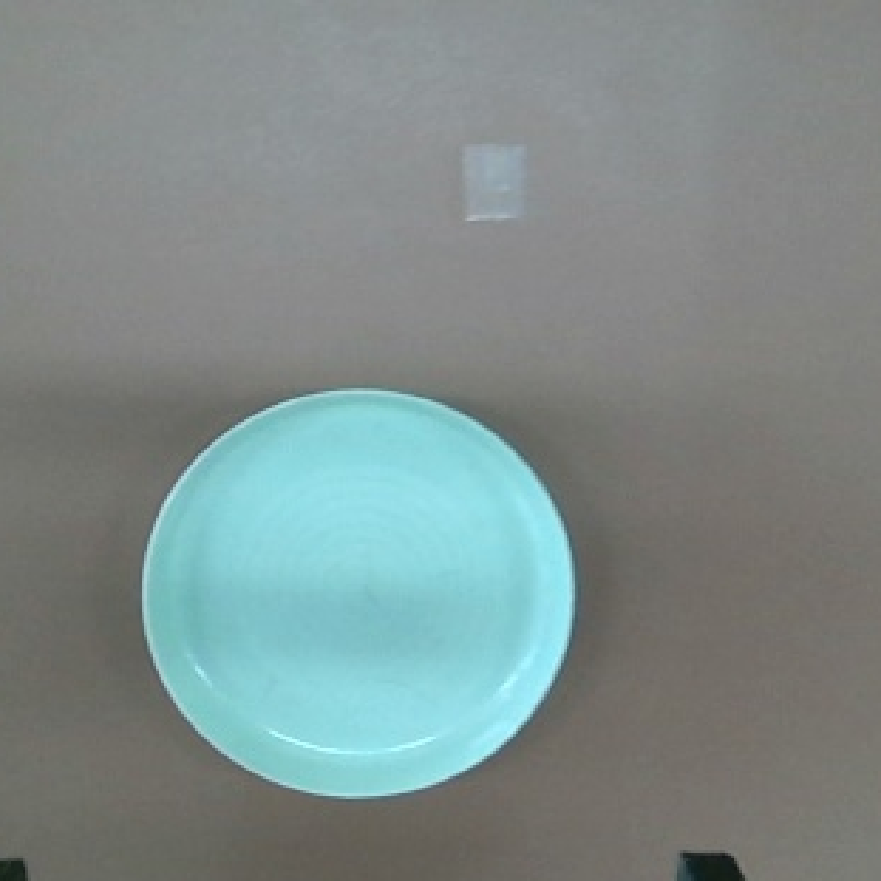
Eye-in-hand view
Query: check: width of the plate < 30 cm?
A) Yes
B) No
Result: A)
